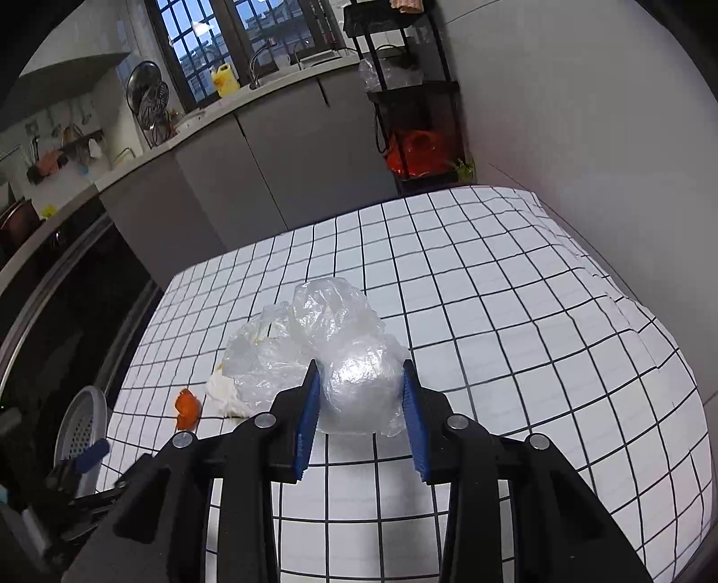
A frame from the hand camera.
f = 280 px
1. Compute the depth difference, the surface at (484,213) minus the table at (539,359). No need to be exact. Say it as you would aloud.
Sixteen centimetres.
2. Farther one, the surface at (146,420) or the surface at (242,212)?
The surface at (242,212).
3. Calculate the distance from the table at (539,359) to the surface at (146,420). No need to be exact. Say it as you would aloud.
Forty-five centimetres.
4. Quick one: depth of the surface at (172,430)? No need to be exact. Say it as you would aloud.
Twenty-four centimetres.
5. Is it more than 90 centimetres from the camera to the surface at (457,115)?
Nope.
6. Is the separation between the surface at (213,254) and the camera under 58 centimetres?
Nope.
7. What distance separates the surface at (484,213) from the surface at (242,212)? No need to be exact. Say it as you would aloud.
One hundred eleven centimetres.
